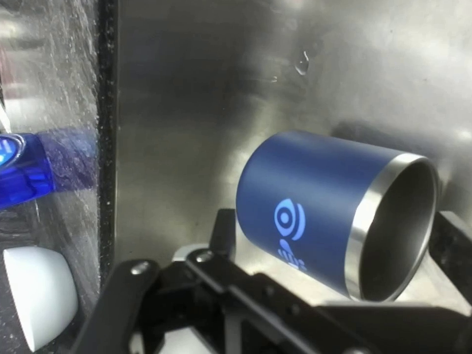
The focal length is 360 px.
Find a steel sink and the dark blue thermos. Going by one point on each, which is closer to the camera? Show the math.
Steel sink: pixel (175, 98), depth: about 29.9 cm
Dark blue thermos: pixel (309, 201), depth: about 21.9 cm
Comparison: 21.9 < 29.9
Answer: dark blue thermos
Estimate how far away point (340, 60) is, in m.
0.278
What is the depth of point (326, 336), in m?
0.073
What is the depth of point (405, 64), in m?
0.241
